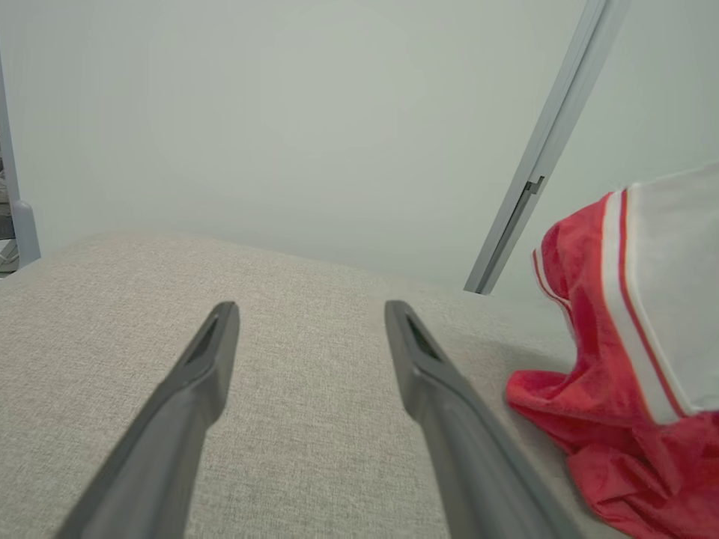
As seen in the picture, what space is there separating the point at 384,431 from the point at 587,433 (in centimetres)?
12.9

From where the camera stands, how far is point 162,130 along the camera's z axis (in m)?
0.65

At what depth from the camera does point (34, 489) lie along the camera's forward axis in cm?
15.4

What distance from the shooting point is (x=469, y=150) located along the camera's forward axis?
27.55 inches

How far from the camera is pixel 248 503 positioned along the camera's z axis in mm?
177

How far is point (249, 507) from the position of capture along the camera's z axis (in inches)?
6.91

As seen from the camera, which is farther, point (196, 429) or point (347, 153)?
point (347, 153)

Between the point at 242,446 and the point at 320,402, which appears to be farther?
the point at 320,402

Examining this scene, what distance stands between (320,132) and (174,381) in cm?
65.7

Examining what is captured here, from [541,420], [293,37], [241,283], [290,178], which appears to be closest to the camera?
[541,420]

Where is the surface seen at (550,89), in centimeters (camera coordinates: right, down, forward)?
(32.2, -30.5, 66.2)

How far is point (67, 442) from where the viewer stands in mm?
177

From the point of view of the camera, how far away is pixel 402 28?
24.05 inches

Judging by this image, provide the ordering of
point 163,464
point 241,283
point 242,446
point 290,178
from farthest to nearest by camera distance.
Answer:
point 290,178, point 241,283, point 242,446, point 163,464

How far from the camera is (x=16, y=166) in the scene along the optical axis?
2.166 feet

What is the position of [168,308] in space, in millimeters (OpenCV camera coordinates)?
(-164, 34, 299)

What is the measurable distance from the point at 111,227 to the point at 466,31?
2.489ft

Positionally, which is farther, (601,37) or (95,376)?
(601,37)

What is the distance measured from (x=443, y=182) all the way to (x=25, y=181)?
84.0 centimetres

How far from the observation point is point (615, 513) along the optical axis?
0.720 feet

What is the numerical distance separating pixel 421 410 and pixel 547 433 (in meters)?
0.24

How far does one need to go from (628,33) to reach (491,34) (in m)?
0.23

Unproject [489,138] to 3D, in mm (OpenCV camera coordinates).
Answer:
(230, -233, 691)
